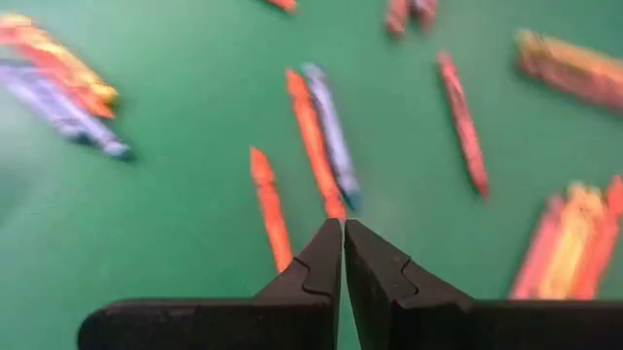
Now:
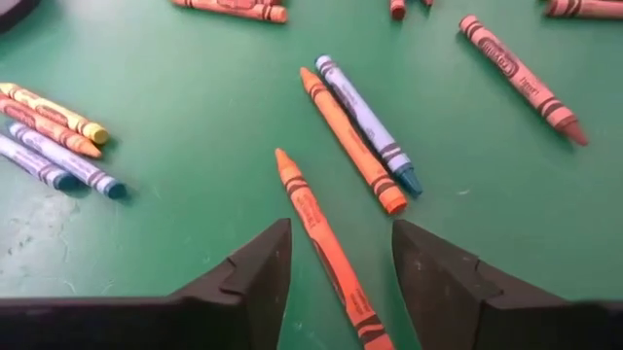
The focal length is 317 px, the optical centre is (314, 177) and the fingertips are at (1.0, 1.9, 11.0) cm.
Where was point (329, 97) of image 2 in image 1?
[307, 110]
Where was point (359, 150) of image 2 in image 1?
[321, 166]
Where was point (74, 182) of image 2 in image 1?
[88, 139]
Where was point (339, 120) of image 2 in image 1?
[311, 132]
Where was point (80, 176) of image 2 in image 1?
[93, 136]
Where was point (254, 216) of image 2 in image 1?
[228, 201]
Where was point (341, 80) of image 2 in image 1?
[322, 95]
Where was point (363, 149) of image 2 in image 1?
[324, 164]
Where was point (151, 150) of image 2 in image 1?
[153, 120]
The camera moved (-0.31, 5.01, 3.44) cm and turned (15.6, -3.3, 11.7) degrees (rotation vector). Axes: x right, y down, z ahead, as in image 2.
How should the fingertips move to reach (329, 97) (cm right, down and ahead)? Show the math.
Match in image 1: (307, 110)
Lens distortion: small
With the camera's turn undone = (307, 110) rotated by (-15.6, 3.3, -11.7) degrees = (321, 198)
Disparity in y = 198 - 97 = 101 px
Pixels from centre = 198 - 177 = 21 px
Depth = (focal length × move down - pixels from centre × move ahead) / disparity = (317 × 5.01 - 21 × 3.44) / 101 = (1588.17 - 72.24) / 101 = 1515.93 / 101 = 15.0 cm
Right of the camera = (x - centre x) × depth / focal length = (329 - 314) × 15.0 / 317 = 0.7 cm
Down from the camera = (y - centre y) × depth / focal length = (97 - 177) × 15.0 / 317 = -3.8 cm
From the fingertips = (right, down, depth) - fingertips = (0.7, -3.8, 15.0) - (1.0, 1.9, 11.0) = (-0.3, -5.7, 4.0) cm
Between the fingers? no
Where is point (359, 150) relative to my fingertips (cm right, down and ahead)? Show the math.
Match in image 1: (321, 166)
Lens distortion: small
With the camera's turn undone = (321, 166) rotated by (-15.6, 3.3, -11.7) degrees = (346, 250)
Disparity in y = 250 - 150 = 100 px
Pixels from centre = 250 - 177 = 73 px
Depth = (focal length × move down - pixels from centre × move ahead) / disparity = (317 × 5.01 - 73 × 3.44) / 100 = (1588.17 - 251.12) / 100 = 1337.05 / 100 = 13.4 cm
Right of the camera = (x - centre x) × depth / focal length = (359 - 314) × 13.4 / 317 = 1.9 cm
Down from the camera = (y - centre y) × depth / focal length = (150 - 177) × 13.4 / 317 = -1.1 cm
From the fingertips = (right, down, depth) - fingertips = (1.9, -1.1, 13.4) - (1.0, 1.9, 11.0) = (0.9, -3.0, 2.4) cm
Between the fingers? no
